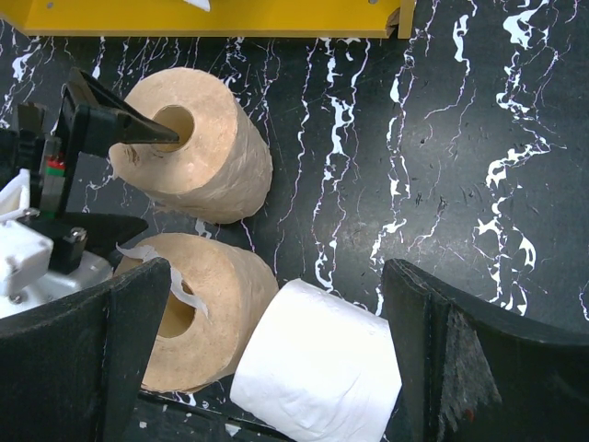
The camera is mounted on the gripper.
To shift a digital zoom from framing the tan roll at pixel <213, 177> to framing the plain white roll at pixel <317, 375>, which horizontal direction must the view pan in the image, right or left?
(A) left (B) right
(B) right
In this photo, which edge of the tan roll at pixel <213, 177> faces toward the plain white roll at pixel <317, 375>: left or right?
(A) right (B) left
(A) right
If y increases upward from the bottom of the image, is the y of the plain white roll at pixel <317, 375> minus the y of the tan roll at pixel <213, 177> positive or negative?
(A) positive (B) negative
(B) negative
